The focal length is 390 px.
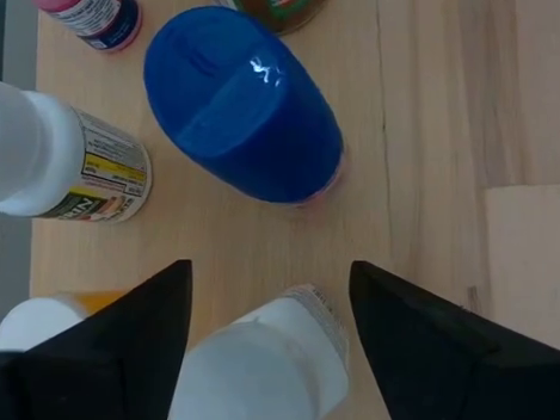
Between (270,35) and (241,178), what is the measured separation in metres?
0.04

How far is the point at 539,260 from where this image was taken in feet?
0.68

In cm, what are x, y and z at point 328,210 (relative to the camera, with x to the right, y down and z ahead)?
(2.2, 0.0, 18.3)

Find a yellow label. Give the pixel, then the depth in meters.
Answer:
(112, 171), 0.167 meters

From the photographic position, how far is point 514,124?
0.21m

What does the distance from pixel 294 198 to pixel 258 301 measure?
0.273ft

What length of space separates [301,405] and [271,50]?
90 millimetres

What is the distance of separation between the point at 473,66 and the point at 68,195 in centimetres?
21.5

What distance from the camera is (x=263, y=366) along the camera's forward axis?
99mm

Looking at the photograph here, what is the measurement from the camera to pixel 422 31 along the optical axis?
22.6cm

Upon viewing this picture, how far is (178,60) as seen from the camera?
0.10 m

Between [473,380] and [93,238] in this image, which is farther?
[93,238]

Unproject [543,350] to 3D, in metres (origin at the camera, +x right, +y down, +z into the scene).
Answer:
(0.042, 0.023, 0.065)

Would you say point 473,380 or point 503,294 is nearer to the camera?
point 473,380

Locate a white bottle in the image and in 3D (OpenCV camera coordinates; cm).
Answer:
(271, 360), at (-0.2, 3.9, 10.0)

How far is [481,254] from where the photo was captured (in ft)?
0.69

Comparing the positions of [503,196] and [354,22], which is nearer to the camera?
[354,22]

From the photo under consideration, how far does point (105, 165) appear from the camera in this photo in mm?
161

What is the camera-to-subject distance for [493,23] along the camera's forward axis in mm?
220

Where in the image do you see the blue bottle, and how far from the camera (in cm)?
[244,109], 9.6 cm
